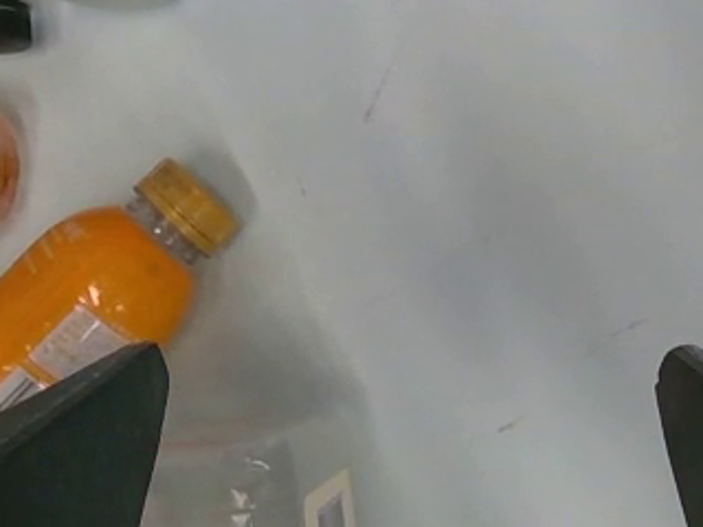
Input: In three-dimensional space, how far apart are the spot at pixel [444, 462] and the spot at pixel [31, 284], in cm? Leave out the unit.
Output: 16.7
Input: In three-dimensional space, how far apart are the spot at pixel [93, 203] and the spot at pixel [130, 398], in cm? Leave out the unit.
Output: 26.4
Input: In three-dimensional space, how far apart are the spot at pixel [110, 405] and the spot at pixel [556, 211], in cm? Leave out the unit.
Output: 22.7
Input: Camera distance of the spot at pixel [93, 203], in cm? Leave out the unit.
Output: 38.3
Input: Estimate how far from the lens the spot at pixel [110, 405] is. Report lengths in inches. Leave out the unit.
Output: 5.0
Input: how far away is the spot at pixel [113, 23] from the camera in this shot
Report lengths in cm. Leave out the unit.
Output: 38.1
